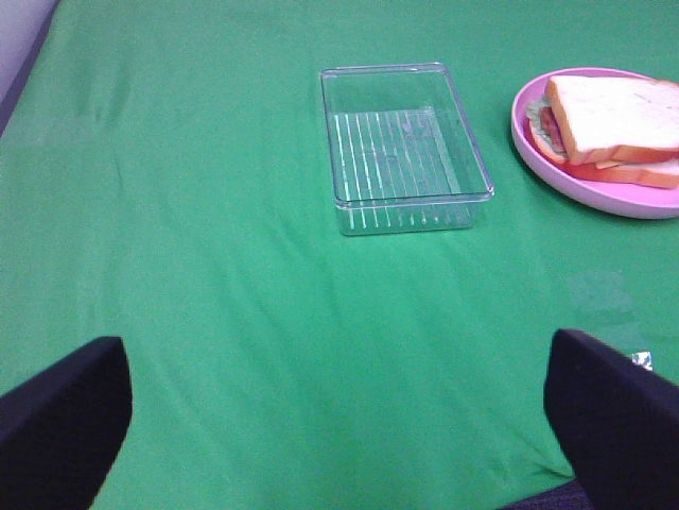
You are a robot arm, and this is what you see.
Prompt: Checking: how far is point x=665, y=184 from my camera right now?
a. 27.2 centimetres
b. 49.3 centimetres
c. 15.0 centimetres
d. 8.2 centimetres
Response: b

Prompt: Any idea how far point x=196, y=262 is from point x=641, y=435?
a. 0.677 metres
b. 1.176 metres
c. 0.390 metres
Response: c

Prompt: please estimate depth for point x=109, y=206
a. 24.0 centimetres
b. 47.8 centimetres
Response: b

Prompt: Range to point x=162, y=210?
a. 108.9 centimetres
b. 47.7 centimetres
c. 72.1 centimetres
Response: b

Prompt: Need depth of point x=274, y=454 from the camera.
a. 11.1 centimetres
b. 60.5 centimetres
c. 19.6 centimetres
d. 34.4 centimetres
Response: d

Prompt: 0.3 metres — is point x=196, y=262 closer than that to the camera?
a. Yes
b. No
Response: b

